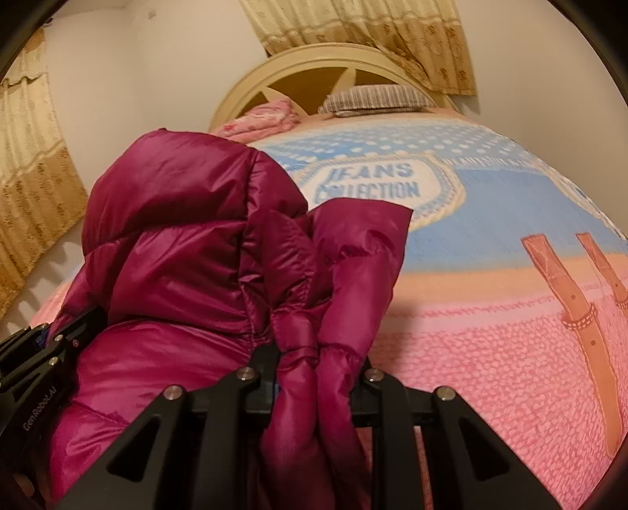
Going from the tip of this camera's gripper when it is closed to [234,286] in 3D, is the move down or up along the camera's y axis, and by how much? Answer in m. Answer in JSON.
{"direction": "up", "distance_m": 0.027}

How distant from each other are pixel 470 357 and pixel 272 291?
14.3cm

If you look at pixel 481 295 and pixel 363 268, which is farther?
pixel 481 295

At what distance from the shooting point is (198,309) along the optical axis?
0.10 meters

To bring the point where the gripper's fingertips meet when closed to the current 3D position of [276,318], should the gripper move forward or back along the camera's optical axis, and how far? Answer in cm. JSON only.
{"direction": "back", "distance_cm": 3.9}

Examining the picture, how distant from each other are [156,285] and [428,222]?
0.28 metres

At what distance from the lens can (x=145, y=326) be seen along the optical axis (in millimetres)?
98

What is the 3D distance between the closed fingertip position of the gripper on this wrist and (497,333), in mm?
144

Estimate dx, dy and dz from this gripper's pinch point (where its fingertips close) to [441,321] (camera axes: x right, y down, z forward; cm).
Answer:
(10.2, 0.6, 3.1)

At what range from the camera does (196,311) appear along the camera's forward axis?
3.94 inches

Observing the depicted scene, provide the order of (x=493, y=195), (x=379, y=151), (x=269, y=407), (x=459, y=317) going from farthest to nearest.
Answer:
1. (x=379, y=151)
2. (x=493, y=195)
3. (x=459, y=317)
4. (x=269, y=407)

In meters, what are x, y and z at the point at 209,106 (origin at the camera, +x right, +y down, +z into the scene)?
(-0.772, -1.267, 1.462)

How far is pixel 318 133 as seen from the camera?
849 millimetres

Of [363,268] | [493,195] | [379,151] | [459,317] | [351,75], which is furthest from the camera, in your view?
[351,75]

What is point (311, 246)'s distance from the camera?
95 millimetres

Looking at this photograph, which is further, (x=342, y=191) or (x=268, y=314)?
(x=342, y=191)

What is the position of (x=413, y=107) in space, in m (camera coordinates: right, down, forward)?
(0.553, -0.825, 0.951)

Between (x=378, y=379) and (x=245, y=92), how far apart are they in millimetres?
1866

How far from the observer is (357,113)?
1.06m

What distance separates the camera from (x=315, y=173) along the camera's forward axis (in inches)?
17.89

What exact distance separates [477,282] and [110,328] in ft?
0.93

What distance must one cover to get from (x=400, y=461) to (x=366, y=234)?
0.269 ft

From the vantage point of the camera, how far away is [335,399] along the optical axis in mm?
65

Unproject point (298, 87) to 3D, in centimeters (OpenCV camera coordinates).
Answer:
(-5.6, -119.3, 127.0)

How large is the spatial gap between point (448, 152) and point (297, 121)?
111.1 cm

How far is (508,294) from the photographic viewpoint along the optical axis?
15.5 centimetres
